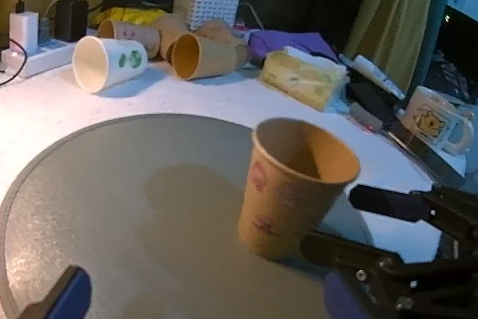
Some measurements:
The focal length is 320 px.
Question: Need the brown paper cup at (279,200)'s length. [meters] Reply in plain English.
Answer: The length of the brown paper cup at (279,200) is about 0.099 meters.

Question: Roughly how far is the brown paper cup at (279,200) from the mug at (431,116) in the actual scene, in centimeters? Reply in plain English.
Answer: Measured in 3D, the distance from the brown paper cup at (279,200) to the mug at (431,116) is 43.3 centimeters.

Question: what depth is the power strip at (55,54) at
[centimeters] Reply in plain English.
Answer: The power strip at (55,54) is at a depth of 40.5 centimeters.

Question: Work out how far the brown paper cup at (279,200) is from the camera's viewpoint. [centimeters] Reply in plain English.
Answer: The z-distance from the camera to the brown paper cup at (279,200) is 18.8 centimeters.

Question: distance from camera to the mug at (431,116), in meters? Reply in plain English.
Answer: The z-distance from the camera to the mug at (431,116) is 0.433 meters.

